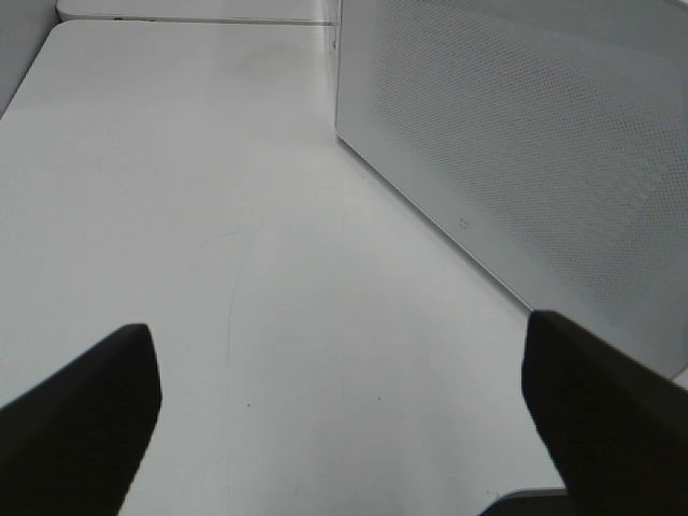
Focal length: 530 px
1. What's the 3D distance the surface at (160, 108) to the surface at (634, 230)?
465 millimetres
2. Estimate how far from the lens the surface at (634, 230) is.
305 millimetres
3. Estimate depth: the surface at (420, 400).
365 millimetres
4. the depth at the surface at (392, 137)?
462 millimetres
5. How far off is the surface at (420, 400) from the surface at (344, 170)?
237 millimetres
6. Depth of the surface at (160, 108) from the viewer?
568 millimetres
